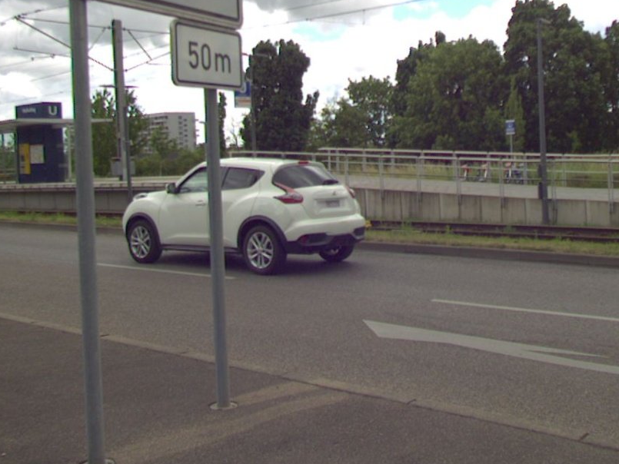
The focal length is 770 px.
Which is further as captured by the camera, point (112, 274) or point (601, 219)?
point (601, 219)

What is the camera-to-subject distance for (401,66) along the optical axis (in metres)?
50.2

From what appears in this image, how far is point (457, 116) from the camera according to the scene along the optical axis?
44838mm

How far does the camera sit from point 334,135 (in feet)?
145

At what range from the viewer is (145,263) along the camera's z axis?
12.1 meters

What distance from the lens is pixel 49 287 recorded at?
1016 centimetres

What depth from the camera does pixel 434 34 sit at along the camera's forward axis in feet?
164

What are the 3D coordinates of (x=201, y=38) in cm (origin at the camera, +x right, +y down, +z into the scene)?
(-58, -102, 410)

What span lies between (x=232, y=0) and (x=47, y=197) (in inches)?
1151

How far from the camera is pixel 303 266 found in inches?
386

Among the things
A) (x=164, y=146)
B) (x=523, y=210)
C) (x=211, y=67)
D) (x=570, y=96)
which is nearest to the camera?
(x=211, y=67)

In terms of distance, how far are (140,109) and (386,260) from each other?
1791 inches

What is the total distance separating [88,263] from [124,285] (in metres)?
2.40

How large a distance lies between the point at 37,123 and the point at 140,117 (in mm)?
20763

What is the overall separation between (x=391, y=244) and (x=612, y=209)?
9.09 metres

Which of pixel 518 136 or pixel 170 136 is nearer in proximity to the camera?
pixel 518 136

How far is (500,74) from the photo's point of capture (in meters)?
44.6

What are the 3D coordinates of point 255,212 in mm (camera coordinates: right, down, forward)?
(-704, -260, 10294)

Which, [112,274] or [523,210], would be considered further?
[523,210]

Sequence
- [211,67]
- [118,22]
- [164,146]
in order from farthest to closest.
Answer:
[164,146], [118,22], [211,67]

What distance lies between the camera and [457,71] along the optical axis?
42.6 metres

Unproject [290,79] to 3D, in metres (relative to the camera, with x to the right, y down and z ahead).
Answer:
(-1.40, -11.20, 57.24)

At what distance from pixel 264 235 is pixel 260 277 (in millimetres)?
542
